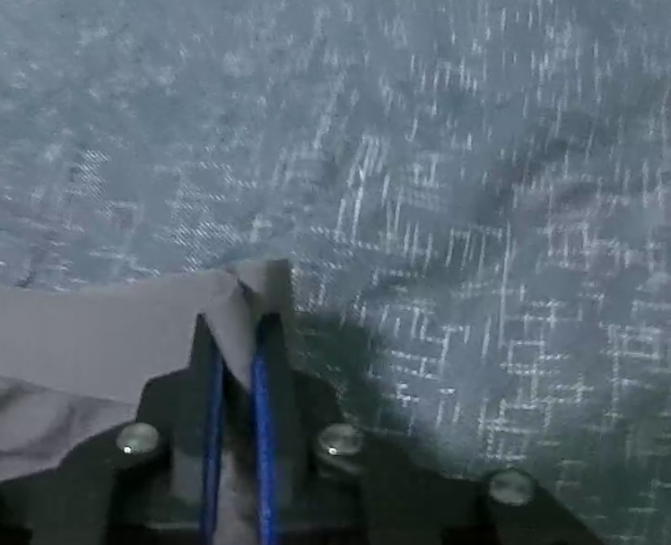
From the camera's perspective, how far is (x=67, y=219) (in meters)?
0.208

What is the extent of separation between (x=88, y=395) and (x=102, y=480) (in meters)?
0.091

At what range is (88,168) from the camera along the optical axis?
0.219 meters

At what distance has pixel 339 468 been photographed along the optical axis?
0.078 m

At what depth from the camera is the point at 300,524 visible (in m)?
0.069

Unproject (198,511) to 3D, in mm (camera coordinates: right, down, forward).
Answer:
(-17, 33, 69)

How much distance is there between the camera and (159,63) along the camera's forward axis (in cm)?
24.3

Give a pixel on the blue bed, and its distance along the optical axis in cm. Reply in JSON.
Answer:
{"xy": [553, 114], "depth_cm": 19.1}

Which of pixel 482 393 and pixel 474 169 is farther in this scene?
pixel 474 169

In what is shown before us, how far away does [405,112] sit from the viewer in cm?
20.5

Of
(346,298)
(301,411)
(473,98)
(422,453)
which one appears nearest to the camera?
(301,411)

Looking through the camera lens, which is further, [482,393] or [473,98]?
[473,98]

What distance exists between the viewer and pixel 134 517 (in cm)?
6.6

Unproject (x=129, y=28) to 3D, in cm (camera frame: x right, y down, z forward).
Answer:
(-10.8, -13.1, 26.0)

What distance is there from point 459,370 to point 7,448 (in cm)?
15.1

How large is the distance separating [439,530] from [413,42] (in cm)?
20.2

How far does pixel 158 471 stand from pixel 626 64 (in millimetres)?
221

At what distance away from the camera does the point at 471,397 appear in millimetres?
158
